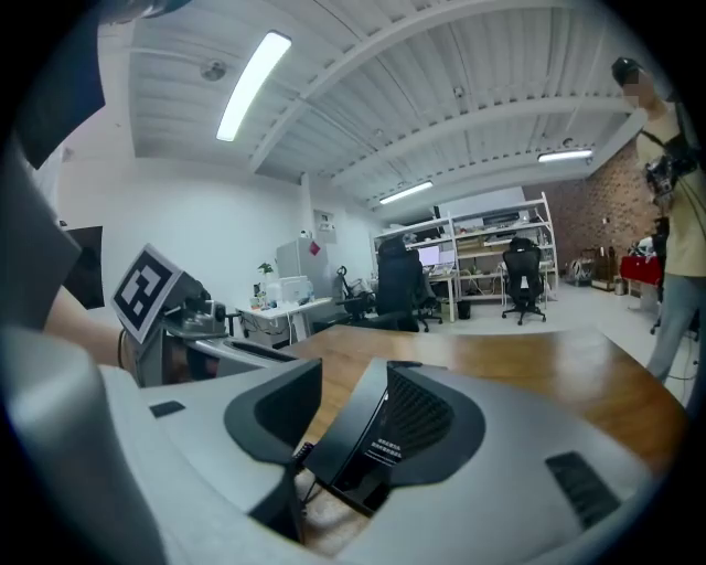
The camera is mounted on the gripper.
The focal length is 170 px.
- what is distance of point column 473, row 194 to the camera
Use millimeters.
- I'd estimate 3242 mm.
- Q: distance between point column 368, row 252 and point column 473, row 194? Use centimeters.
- Around 298 cm.
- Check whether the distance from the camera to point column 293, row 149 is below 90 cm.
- No.
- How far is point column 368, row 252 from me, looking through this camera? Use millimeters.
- 4069 mm from the camera.
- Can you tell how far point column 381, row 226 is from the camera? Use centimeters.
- Depth: 468 cm.
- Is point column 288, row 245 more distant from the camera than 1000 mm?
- Yes.
